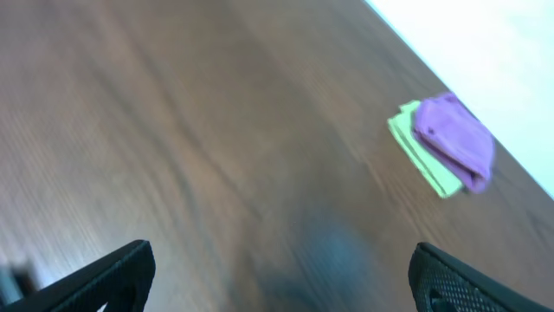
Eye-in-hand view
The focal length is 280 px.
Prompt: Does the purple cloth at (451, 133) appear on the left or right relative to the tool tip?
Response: right

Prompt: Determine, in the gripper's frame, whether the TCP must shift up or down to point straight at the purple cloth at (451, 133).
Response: down

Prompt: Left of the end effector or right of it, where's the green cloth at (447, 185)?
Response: right

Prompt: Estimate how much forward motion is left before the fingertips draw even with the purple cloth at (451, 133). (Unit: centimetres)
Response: about 32.1 cm

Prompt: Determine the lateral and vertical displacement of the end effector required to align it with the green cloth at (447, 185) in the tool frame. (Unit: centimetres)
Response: 26.3 cm right / 16.0 cm down

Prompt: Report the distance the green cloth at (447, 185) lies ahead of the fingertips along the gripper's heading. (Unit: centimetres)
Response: about 30.3 cm

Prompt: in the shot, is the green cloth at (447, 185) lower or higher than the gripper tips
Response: higher

